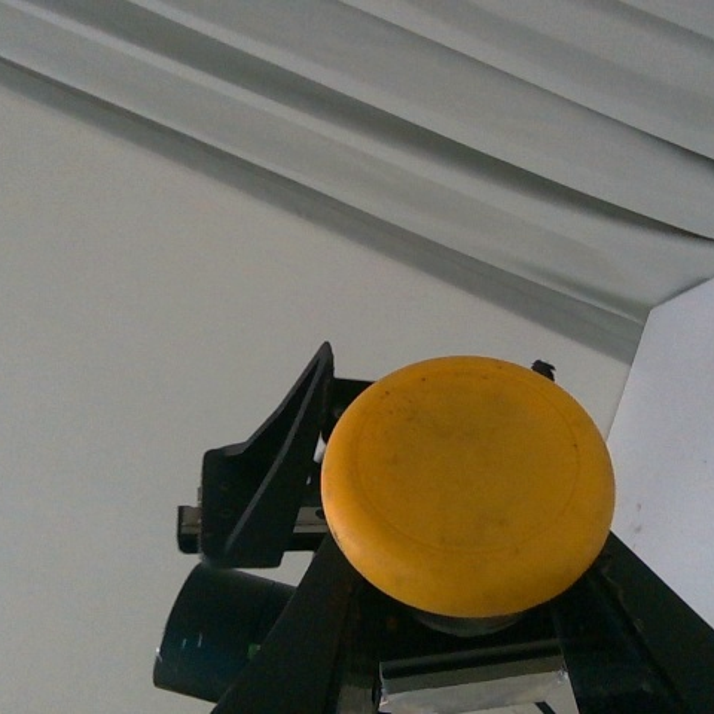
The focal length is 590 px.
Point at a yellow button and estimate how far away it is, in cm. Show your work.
Pixel: (469, 472)
Edges: (322, 487), (613, 487)
Size in the image = 613 − 322 = 291 px
Physical size ≈ 3.6 cm
Distance from the camera = focal length × physical size ÷ size in the image = 590 × 3.6 ÷ 291 = 7.3 cm
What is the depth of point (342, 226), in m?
0.834
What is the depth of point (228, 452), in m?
0.250
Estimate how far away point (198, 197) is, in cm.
81.9
